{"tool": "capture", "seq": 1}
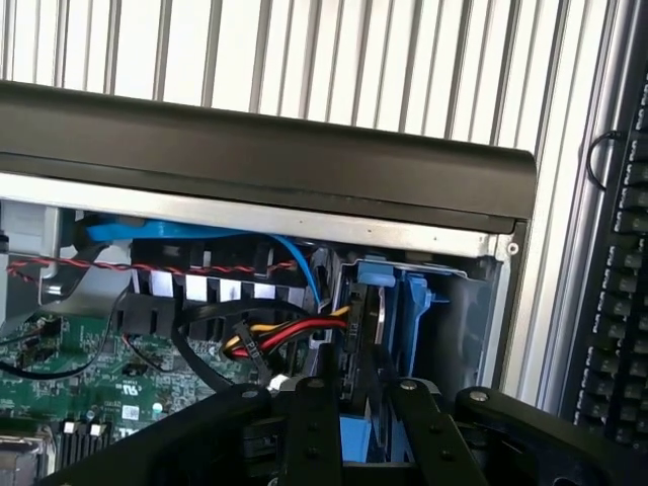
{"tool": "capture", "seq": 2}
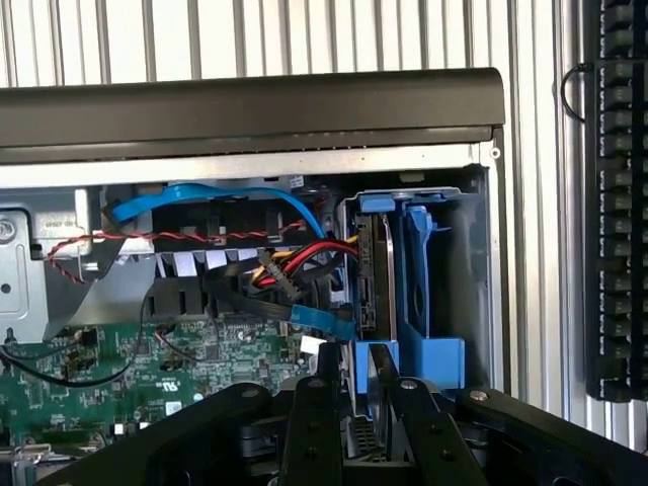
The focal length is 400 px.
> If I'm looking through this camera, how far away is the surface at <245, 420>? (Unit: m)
0.095
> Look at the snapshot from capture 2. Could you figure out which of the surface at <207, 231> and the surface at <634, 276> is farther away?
surface at <634, 276>
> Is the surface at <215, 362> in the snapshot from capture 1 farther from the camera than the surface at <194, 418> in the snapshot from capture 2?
yes
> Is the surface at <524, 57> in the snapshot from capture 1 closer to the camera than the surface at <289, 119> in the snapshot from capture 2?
no
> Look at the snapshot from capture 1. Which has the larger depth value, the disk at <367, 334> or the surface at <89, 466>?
disk at <367, 334>
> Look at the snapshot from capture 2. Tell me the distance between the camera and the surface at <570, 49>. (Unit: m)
0.351
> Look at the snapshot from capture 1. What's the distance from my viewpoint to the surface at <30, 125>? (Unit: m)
0.156
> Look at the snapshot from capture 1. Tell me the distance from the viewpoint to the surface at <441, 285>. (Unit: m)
0.223
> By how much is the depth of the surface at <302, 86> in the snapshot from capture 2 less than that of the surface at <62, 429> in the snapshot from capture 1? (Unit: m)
0.124
